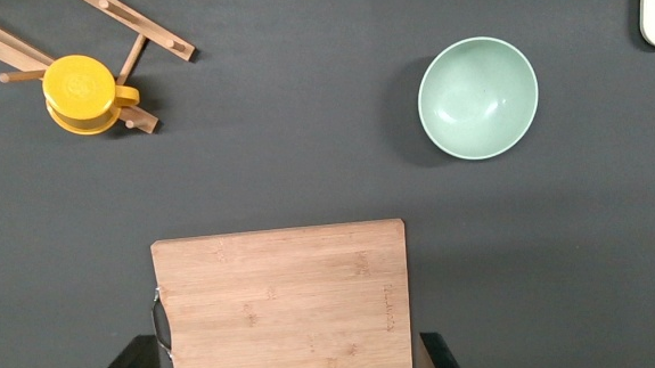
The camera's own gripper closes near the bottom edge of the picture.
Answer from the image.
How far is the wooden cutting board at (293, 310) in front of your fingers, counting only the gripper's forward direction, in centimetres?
41.7cm
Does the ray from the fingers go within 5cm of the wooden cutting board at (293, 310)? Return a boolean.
false
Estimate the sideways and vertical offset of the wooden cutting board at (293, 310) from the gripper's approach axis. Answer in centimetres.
left 2.3cm, down 12.9cm
